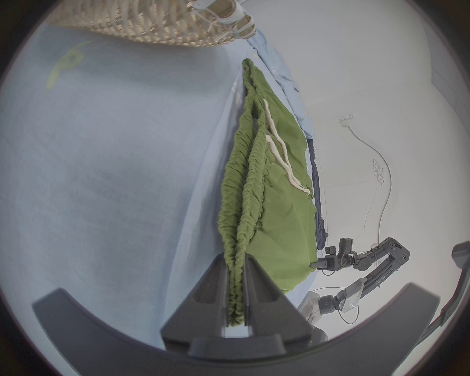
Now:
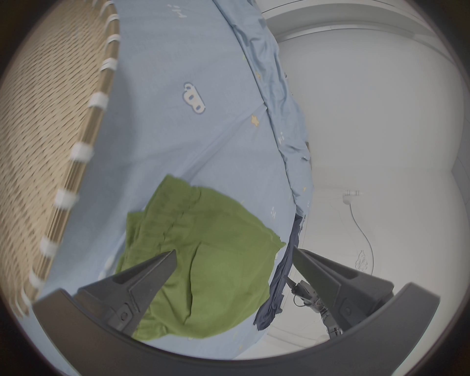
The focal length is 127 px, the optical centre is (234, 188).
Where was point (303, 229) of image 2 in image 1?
[316, 157]
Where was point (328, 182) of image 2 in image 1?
[322, 115]
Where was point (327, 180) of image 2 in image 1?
[321, 114]
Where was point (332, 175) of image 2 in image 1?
[323, 109]
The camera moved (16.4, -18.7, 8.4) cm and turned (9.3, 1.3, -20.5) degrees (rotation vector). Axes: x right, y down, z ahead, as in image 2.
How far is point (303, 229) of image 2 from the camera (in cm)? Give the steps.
Match in image 1: (316, 157)
Lens distortion: too large to triangulate
Depth by eye ≈ 104.7 cm
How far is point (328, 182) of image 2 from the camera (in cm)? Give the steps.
Match in image 1: (322, 115)
Lens distortion: too large to triangulate
Depth by eye ≈ 125.3 cm
